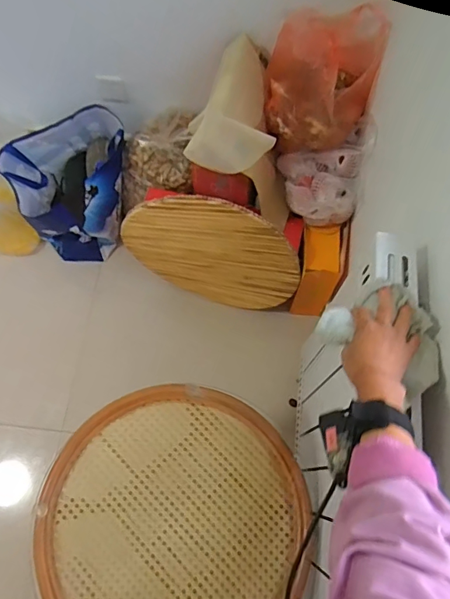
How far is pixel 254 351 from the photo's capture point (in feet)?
4.751

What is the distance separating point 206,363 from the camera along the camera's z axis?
1.467 metres

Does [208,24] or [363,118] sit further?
[208,24]

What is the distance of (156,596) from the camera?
72.1cm

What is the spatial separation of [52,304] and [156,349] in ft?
1.251

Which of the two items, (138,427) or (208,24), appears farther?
(208,24)

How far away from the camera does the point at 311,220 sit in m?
1.218

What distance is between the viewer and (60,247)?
4.767 ft

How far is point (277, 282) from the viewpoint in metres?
1.225

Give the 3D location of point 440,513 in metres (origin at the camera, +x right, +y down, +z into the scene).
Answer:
(0.171, 0.169, 0.348)

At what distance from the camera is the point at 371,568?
29.4cm

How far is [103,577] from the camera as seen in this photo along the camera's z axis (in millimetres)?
730

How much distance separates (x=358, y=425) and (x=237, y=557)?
44.1cm

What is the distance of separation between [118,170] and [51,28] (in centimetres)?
73.6

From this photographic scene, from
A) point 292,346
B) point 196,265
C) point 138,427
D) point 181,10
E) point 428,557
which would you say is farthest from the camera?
point 181,10

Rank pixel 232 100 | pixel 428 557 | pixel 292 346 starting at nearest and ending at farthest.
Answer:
pixel 428 557 → pixel 232 100 → pixel 292 346

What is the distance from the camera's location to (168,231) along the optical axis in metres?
1.133

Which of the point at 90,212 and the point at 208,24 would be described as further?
the point at 208,24

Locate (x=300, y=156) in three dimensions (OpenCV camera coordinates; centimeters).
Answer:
(19.6, -37.2, 119.0)

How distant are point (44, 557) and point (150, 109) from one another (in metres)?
1.714

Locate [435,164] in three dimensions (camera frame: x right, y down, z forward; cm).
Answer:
(43.2, -27.8, 93.0)

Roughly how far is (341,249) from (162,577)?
882 millimetres

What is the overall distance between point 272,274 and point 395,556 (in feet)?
3.096
